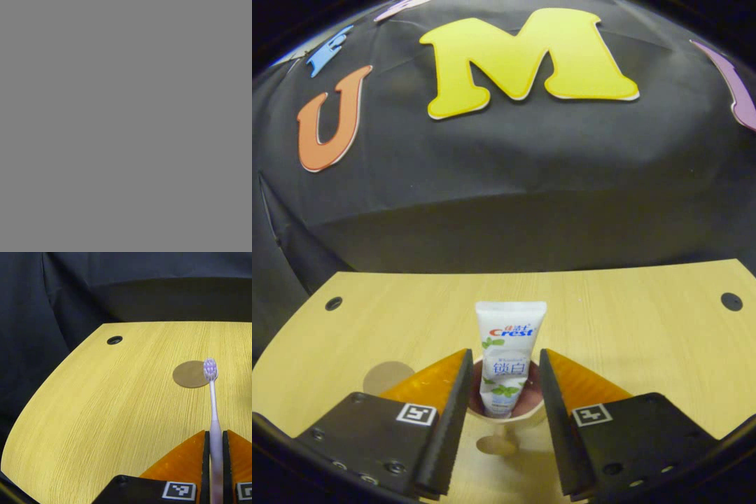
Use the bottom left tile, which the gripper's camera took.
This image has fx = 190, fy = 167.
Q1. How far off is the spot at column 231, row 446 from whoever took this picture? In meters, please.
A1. The camera is 0.107 m from the spot at column 231, row 446.

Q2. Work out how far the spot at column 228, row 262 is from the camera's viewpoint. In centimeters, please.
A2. The spot at column 228, row 262 sits about 38.8 cm away.

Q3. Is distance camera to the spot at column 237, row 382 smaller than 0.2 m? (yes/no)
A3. No

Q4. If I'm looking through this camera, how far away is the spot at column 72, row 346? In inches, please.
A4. Roughly 31.6 in.

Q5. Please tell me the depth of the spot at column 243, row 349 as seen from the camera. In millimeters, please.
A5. Around 400 mm.

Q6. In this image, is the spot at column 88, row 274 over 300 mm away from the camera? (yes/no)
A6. Yes

